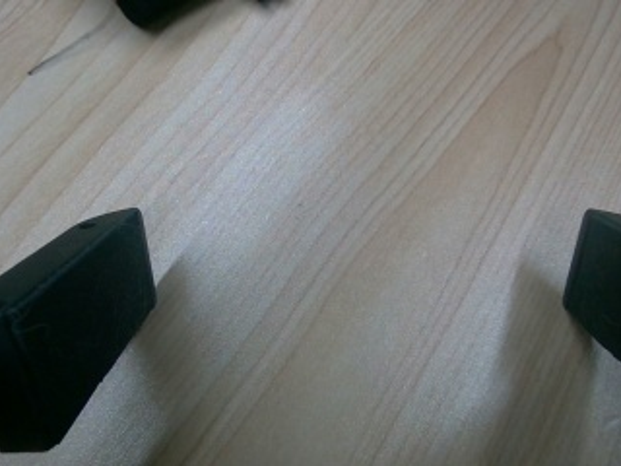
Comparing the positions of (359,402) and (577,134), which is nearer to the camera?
(359,402)

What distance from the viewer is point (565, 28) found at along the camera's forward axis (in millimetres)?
125

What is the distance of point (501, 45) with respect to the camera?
0.401 ft

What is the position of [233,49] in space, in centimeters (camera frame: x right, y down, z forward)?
(-2.2, -5.4, 12.4)

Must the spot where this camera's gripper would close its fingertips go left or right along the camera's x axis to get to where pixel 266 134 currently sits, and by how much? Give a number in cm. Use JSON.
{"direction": "left", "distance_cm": 2.7}

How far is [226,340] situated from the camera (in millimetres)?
91

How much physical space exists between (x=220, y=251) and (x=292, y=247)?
1.7 cm

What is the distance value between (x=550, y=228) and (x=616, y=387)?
0.121 ft

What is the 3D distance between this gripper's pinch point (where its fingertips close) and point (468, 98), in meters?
0.053

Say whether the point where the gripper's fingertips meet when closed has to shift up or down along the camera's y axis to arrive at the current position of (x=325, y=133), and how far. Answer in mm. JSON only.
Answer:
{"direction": "up", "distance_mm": 33}

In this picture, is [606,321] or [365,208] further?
[365,208]

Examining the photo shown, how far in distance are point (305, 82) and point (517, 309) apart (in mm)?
81

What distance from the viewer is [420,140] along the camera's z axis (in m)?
0.110

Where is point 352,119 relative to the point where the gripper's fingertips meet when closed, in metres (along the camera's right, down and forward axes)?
(-0.004, -0.037, 0.001)

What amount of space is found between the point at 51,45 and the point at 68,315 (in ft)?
0.337

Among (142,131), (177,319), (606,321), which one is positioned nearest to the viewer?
(606,321)

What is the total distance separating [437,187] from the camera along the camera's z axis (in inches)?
4.10

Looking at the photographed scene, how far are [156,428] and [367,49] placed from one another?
11.1cm

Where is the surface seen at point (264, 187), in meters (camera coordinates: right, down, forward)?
(-0.011, -0.011, 0.106)

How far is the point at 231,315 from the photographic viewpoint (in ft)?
0.306

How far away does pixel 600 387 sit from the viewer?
85 mm

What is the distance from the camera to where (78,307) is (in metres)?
0.063

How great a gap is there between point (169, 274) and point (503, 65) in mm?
108

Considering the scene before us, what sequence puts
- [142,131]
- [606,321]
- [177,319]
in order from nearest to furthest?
[606,321], [177,319], [142,131]

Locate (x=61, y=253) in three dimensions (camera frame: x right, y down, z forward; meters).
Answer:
(-0.038, 0.003, 0.065)

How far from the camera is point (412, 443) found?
8.2cm

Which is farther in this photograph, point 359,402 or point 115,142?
point 115,142
